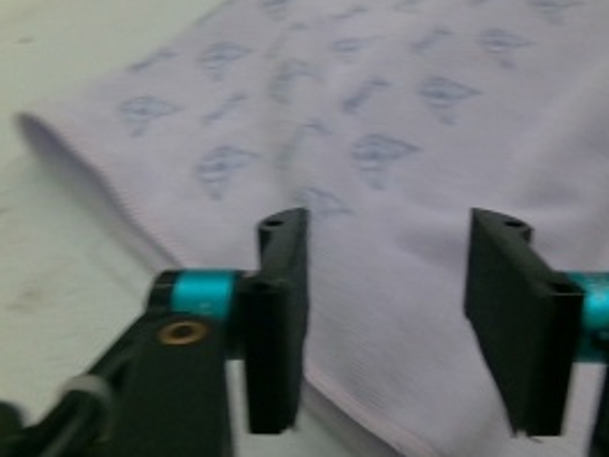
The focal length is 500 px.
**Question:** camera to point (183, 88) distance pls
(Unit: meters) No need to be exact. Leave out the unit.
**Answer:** 0.28

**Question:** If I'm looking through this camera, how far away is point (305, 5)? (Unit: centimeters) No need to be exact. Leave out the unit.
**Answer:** 32

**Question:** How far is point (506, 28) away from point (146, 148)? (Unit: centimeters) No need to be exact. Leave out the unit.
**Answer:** 21

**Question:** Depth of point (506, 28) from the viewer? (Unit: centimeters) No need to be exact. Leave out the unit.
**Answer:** 28

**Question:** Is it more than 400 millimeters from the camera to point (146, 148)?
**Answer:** Nope.

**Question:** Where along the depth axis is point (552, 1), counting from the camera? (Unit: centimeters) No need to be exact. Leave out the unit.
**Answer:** 29

